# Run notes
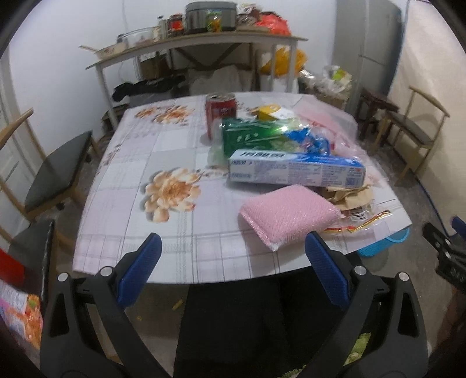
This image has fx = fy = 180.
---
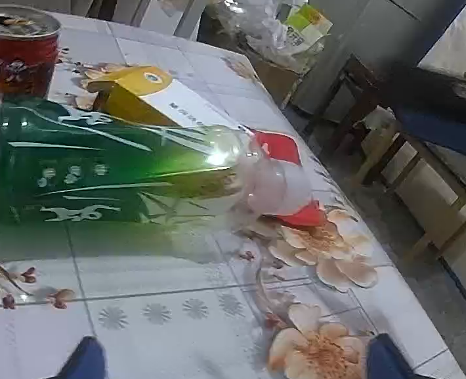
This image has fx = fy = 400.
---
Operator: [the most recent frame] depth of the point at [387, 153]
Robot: Relative to the camera, the point at [387, 153] sits at a depth of 1674 mm.
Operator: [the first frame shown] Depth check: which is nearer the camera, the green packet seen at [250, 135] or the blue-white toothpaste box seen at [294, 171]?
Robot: Of the green packet seen at [250, 135] and the blue-white toothpaste box seen at [294, 171], the one in front from the camera's view is the blue-white toothpaste box.
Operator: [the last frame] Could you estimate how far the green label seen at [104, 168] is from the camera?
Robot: Seen from the camera, the green label seen at [104, 168] lies at a depth of 196 mm.
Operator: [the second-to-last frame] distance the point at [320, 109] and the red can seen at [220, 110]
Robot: The red can seen at [220, 110] lies at a distance from the point at [320, 109] of about 206 mm.
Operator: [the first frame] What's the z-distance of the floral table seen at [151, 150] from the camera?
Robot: Along the camera's viewing axis, the floral table seen at [151, 150] is 349 mm out.
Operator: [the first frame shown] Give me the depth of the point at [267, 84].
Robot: The point at [267, 84] appears at a camera distance of 1496 mm.
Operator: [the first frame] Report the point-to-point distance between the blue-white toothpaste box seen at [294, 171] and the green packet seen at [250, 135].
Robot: The real-world distance between the blue-white toothpaste box seen at [294, 171] and the green packet seen at [250, 135] is approximately 96 mm.
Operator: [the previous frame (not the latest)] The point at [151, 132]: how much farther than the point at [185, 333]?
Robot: Along the optical axis, the point at [151, 132] is offset behind the point at [185, 333] by 249 mm.
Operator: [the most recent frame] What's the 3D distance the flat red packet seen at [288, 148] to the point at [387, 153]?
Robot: The flat red packet seen at [288, 148] and the point at [387, 153] sit about 1404 mm from each other.
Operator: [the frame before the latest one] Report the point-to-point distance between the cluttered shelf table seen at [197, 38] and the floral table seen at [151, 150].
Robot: distance from the cluttered shelf table seen at [197, 38] to the floral table seen at [151, 150] is roughly 669 mm
